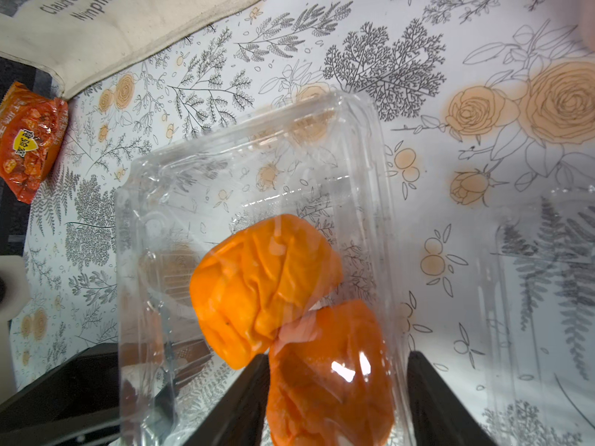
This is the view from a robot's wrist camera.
(1) On which side of the gripper does the orange at (265, 274) appear in the picture, right or left?
Solution: Left
(2) In this image, should the gripper shift left or right to widen the gap between itself and the container at (298, 161)?
Solution: Right
(3) vertically in the picture, does the container at (298, 161) go down or up to reach the orange at (265, 274)?
Solution: Down
(4) Okay, so there's the container at (298, 161). Is the orange at (265, 274) farther from the camera than that, or closer?
Solution: Closer
